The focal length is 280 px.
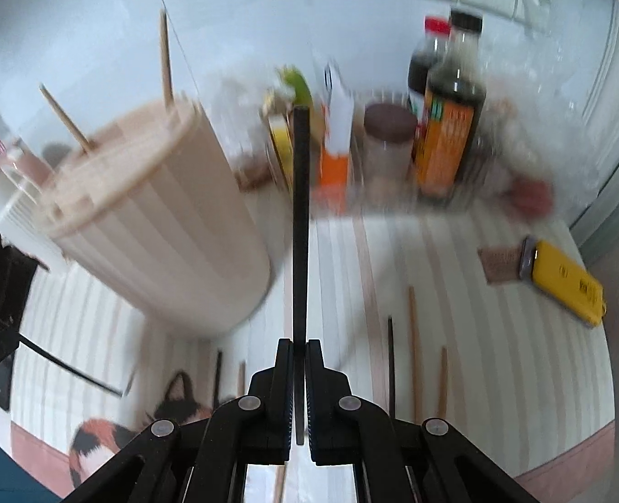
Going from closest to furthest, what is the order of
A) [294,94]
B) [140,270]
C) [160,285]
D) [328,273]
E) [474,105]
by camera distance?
[140,270]
[160,285]
[474,105]
[294,94]
[328,273]

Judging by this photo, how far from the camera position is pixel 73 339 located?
29.9cm

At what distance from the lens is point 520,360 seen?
0.237 m

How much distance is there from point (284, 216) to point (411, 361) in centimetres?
23.3

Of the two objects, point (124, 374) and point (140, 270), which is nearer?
point (140, 270)

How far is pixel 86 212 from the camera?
0.384 feet

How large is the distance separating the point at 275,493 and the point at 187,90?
0.503 m

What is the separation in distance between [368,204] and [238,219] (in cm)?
17.0

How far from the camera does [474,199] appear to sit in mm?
353

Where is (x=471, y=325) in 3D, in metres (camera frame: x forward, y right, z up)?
(0.267, 0.180, -0.078)

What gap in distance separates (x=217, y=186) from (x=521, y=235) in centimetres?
38.8

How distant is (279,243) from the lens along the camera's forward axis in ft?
1.125

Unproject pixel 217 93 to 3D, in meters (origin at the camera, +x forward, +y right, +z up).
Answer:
(0.338, -0.126, 0.225)

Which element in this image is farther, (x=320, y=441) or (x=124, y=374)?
(x=124, y=374)

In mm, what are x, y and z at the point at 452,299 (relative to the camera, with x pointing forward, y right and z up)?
(285, 162, -50)

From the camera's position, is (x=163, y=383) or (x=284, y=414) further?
(x=163, y=383)

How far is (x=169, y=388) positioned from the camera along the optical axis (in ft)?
0.854

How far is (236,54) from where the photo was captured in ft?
0.958

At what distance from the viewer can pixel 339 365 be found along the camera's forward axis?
0.263 meters

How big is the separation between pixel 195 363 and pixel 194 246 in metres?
0.165

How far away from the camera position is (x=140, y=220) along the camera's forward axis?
13.5 centimetres

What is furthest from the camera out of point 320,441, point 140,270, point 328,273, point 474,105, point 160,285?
point 328,273

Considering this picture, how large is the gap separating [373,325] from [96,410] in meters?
0.368
